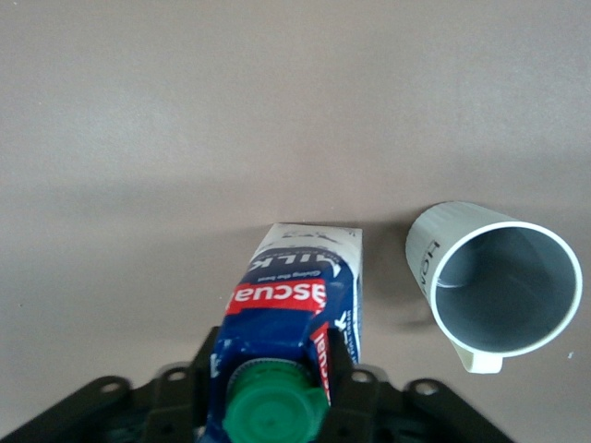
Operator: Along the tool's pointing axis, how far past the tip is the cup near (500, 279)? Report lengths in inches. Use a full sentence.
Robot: Only counting the approach direction, the cup near (500, 279) is forward of the fingertip plane by 4 inches.
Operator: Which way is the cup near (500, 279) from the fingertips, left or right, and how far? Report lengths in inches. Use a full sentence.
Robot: The lateral move that lines the hand up with the cup near (500, 279) is 6 inches to the right.
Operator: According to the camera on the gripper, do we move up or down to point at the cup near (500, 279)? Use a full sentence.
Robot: In image space, the end effector points at the cup near (500, 279) after moving up.
